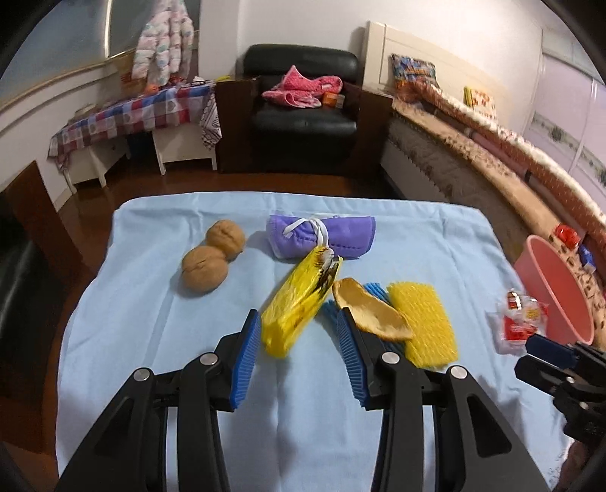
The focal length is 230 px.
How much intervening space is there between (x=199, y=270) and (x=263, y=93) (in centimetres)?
139.1

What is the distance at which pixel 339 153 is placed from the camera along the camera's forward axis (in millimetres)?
1189

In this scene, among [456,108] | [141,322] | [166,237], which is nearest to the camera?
[141,322]

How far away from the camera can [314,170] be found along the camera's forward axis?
1.266 m

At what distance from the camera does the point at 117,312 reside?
0.147m

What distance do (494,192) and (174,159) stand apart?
1.588 m

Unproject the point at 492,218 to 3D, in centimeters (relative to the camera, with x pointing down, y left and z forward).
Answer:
(-11.8, -59.5, 53.9)

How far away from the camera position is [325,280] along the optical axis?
16.8 centimetres

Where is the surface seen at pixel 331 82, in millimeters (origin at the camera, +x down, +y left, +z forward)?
(-1127, -193, 1190)

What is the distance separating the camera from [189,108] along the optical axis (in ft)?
3.068

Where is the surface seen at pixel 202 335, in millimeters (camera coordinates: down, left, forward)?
(59, 74, 156)

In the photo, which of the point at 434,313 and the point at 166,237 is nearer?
the point at 434,313

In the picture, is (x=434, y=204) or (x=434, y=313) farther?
(x=434, y=204)

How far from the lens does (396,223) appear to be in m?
0.256

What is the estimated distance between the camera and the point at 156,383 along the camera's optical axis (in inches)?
2.47

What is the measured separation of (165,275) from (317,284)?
13.3 centimetres

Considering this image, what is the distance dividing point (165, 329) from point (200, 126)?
1202 millimetres

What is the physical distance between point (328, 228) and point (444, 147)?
2.758 feet

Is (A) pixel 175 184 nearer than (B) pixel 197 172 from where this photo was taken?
Yes

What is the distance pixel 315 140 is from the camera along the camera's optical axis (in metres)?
1.124

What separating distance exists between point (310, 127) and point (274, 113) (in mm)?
207

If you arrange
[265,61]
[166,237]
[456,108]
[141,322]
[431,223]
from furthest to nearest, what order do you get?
[265,61], [456,108], [431,223], [166,237], [141,322]

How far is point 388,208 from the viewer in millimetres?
267
